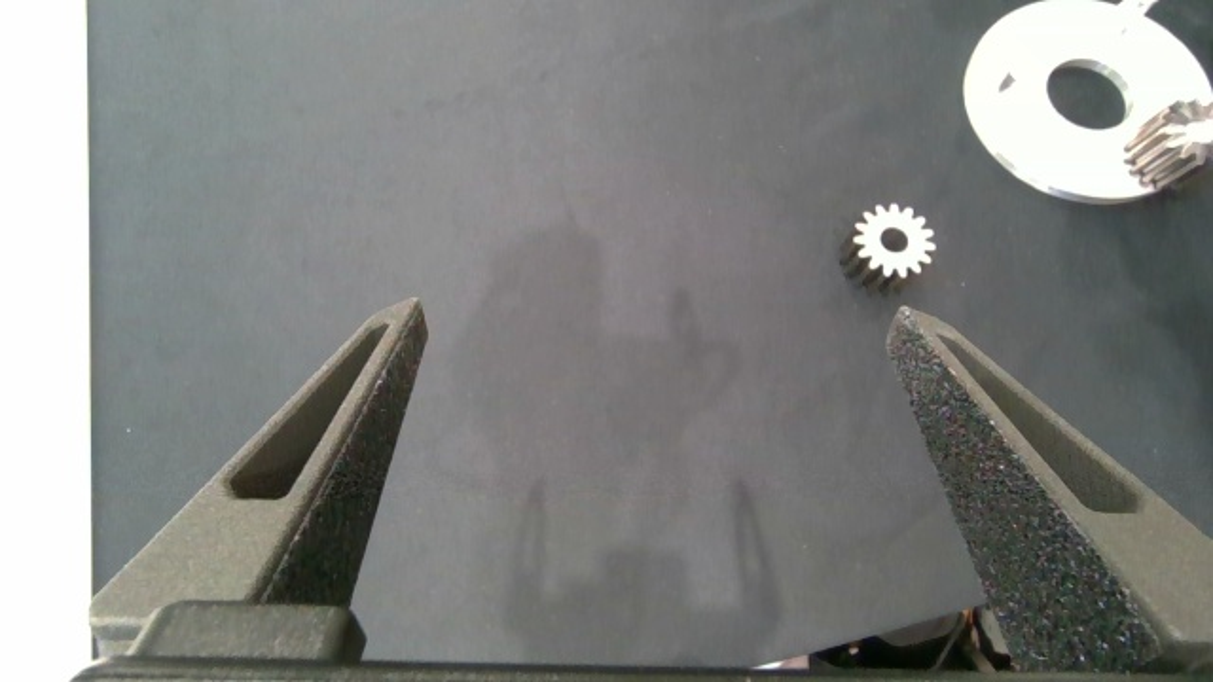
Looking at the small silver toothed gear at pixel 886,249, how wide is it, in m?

0.04

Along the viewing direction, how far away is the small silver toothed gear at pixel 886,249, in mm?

330

